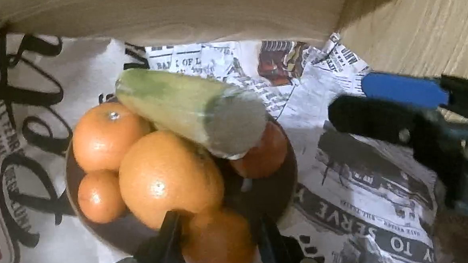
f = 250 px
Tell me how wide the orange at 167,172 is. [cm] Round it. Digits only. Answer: 6
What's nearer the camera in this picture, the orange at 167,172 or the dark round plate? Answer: orange
